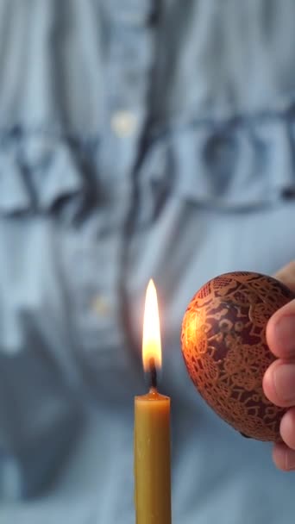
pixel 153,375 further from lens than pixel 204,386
no
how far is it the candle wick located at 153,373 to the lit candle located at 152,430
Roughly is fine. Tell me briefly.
Around 2 cm, point to point.
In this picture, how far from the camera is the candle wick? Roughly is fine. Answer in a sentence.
It's 34 cm away.
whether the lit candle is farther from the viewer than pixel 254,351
no
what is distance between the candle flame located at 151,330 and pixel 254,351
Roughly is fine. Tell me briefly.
Best guess: 5 cm.
